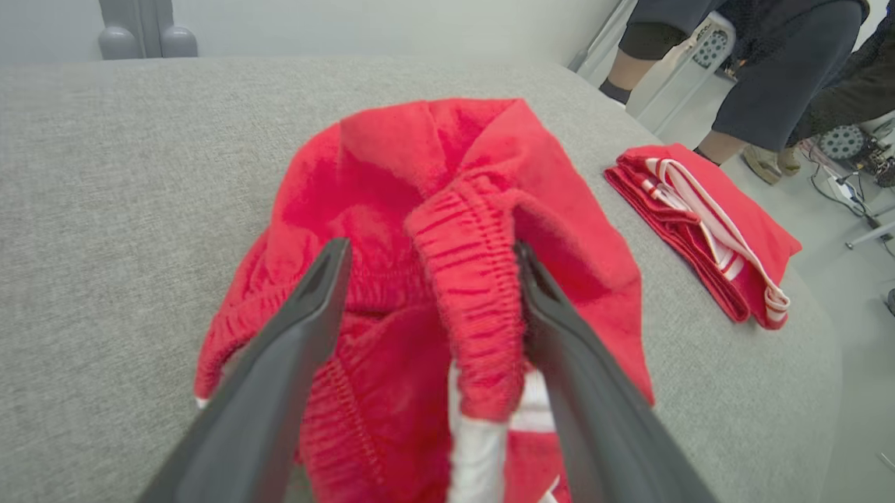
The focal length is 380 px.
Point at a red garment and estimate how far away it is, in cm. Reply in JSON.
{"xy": [708, 220], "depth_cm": 30.6}
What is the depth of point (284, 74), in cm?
28.2
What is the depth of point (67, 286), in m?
0.139
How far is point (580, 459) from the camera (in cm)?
6.2
